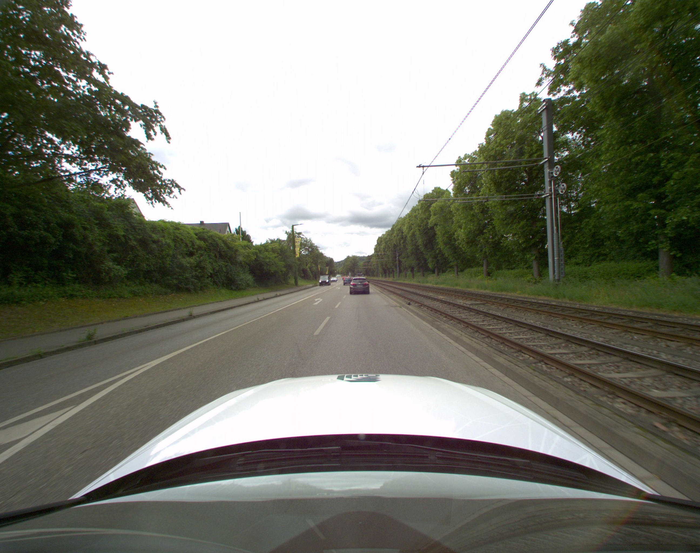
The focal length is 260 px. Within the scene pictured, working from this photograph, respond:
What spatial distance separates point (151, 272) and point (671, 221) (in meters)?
26.2

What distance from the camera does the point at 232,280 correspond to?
25208mm

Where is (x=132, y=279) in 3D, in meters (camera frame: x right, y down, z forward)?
(-12.93, 0.26, 15.24)

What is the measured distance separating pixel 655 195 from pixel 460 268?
2665 centimetres

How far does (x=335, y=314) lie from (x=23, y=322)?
10568mm

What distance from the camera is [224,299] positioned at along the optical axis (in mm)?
20062

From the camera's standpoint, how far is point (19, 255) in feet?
35.2

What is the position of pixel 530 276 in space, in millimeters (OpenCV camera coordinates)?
(13065, 96, 19445)

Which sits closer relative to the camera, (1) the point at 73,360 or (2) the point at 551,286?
(1) the point at 73,360

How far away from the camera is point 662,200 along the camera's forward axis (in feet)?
34.9

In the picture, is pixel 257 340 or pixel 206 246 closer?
pixel 257 340

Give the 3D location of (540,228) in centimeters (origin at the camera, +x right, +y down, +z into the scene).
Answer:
(1305, -323, 1842)

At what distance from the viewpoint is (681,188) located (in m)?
10.5

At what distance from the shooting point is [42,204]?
38.1 ft

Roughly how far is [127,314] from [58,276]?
3.65 metres

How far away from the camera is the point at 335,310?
11.8 meters

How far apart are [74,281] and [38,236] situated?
281 centimetres

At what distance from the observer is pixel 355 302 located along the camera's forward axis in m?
15.7

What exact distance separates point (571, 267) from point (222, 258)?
2763cm

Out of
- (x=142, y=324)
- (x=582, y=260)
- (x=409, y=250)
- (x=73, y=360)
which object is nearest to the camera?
(x=73, y=360)

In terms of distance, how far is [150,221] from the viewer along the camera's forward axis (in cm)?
1658

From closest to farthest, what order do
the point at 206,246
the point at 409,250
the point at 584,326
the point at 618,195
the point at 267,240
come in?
the point at 584,326, the point at 618,195, the point at 206,246, the point at 267,240, the point at 409,250

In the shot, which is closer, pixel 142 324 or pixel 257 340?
pixel 257 340
